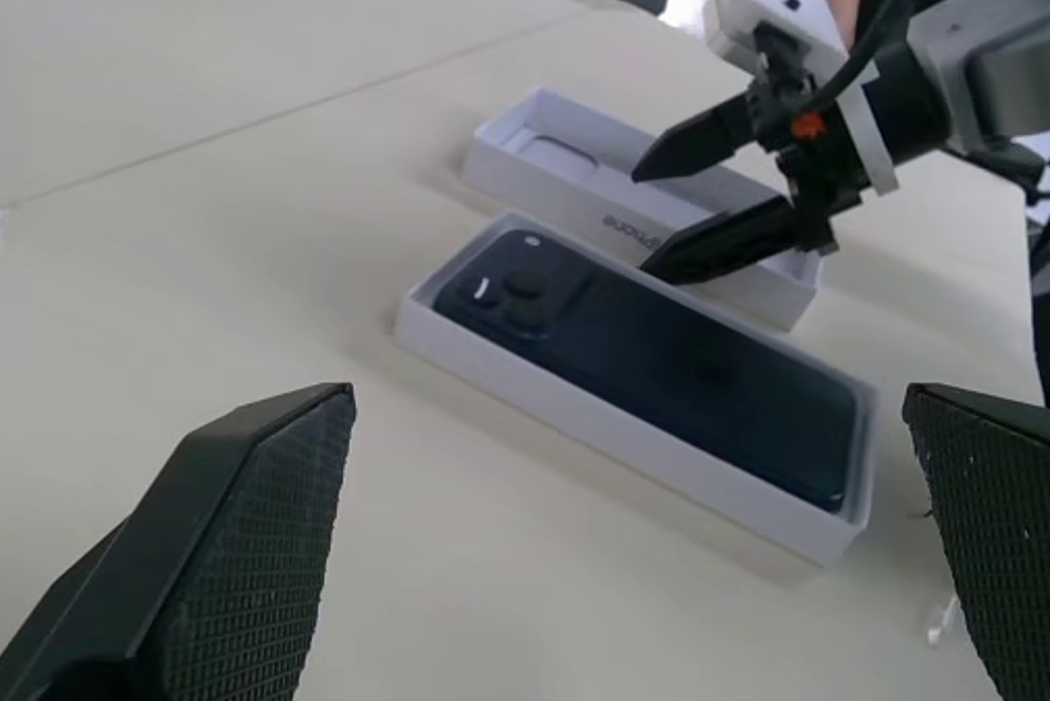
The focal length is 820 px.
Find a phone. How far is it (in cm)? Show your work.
Pixel: (768, 412)
Edges: (467, 266), (852, 454)
Apparent size = √((852 − 467)² + (454 − 266)²) = 428 px
Real size ≈ 15.5 cm
Distance from the camera = focal length × real size ÷ apparent size = 820 × 15.5 ÷ 428 = 29.7 cm
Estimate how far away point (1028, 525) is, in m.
0.08
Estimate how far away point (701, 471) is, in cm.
26.7
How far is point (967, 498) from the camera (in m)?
0.09
